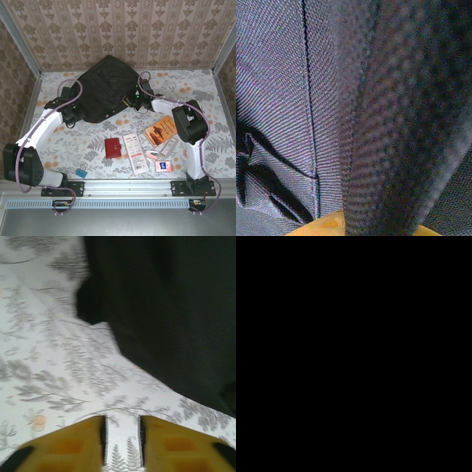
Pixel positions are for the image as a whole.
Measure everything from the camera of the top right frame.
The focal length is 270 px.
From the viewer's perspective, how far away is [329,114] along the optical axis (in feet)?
0.325

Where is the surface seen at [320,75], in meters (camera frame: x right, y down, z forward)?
(-0.012, -0.015, 0.094)

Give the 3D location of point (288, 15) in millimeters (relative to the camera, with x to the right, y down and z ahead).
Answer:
(-22, -34, 89)

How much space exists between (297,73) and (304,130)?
2.5 cm

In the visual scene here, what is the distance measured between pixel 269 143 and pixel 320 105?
0.147 feet

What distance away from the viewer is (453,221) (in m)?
0.097

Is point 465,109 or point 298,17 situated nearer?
point 465,109

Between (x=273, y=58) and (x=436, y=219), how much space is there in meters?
0.087

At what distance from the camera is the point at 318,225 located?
7.6cm

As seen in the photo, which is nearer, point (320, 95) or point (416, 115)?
point (416, 115)

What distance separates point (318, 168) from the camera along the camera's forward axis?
11.7 cm

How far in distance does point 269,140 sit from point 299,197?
0.033m

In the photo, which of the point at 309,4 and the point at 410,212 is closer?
the point at 410,212

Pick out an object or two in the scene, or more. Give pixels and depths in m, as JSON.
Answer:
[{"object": "student bag", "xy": [405, 127], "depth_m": 0.046}]

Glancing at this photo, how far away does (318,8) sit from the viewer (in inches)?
3.17

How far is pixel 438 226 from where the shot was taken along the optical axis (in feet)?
0.323

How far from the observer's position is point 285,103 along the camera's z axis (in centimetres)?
11.0

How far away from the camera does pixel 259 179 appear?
0.142 meters
